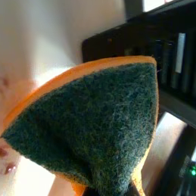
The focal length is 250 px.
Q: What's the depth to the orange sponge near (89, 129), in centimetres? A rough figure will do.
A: Approximately 8 cm.
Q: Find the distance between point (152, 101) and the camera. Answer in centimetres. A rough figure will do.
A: About 9 cm.
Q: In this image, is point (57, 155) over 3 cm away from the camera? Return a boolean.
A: true
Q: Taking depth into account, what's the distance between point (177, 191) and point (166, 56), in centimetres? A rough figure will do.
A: roughly 28 cm
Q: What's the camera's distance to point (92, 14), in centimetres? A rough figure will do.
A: It's roughly 13 cm from the lens.
